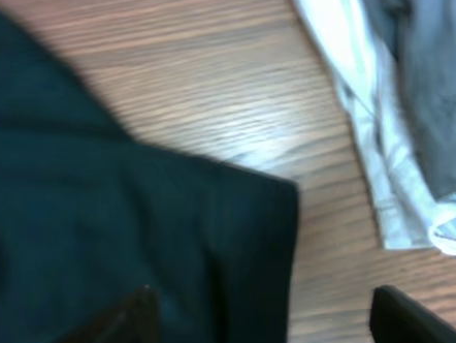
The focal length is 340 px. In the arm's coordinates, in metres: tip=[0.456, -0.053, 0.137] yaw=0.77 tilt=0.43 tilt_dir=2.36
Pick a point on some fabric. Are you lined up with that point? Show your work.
Fabric: at (84, 215)
Spot straight below the gripper: (266, 230)
Gap right in the image ≈ -0.130 m
Gap up in the image ≈ 0.009 m
Image right, in the arm's axes = (cos(yaw), sin(yaw)) = (cos(0.77), sin(0.77)) = (0.718, 0.696)
Image up, in the arm's axes = (-sin(yaw), cos(yaw)) = (-0.696, 0.718)
Move = gap right × image right + gap up × image up = -0.130 × (0.718, 0.696) + 0.009 × (-0.696, 0.718) = (-0.100, -0.084) m
Target = tip + move = (0.456, -0.053) + (-0.100, -0.084) = (0.356, -0.137) m
Distance to move = √((-0.100)² + (-0.084)²) = 0.131 m
Lined up (within 0.02 m)? 0.131 ≥ 0.02, so no
